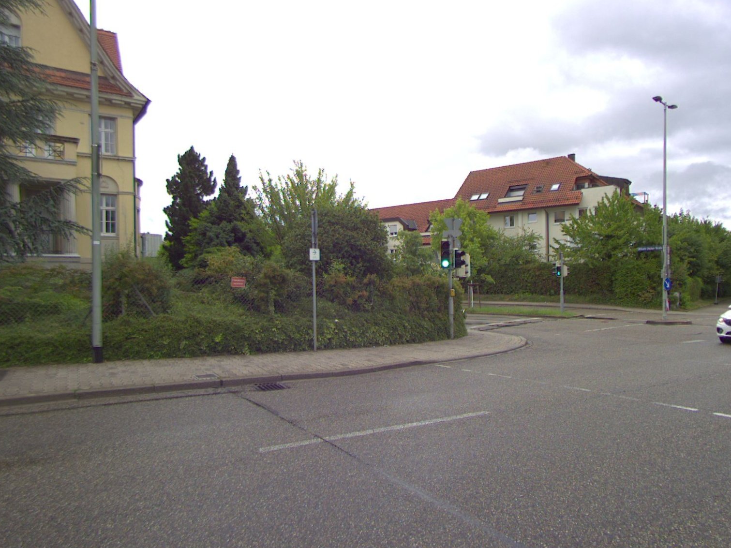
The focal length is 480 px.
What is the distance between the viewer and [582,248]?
37712mm

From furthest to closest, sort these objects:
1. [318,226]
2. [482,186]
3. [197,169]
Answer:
[482,186]
[197,169]
[318,226]

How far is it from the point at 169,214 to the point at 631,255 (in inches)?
1268

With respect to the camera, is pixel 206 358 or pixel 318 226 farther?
pixel 318 226

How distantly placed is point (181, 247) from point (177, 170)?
3.39m

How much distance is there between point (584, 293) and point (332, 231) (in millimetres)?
31077

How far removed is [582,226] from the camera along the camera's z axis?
3734 cm

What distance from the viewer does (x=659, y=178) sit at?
937 inches

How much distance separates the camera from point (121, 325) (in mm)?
8598

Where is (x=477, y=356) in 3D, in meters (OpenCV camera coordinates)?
(2.51, 1.79, 10.84)

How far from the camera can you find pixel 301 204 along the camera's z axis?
53.2 ft

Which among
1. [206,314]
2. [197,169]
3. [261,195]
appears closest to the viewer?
[206,314]

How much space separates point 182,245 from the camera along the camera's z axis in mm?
21873

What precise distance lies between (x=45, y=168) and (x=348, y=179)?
1124 cm

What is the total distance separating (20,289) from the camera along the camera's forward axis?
877 cm

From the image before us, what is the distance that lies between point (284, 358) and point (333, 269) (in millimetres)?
3034

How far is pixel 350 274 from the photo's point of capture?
11.7 meters

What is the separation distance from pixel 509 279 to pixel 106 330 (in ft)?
128

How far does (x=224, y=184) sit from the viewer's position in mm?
19834

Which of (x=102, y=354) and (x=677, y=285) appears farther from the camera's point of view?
(x=677, y=285)

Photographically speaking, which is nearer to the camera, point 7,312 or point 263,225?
point 7,312

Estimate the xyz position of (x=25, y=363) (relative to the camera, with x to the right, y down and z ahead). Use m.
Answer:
(-5.66, 1.44, 7.71)

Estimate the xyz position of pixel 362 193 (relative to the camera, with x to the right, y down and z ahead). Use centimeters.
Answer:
(-13, -288, 1770)
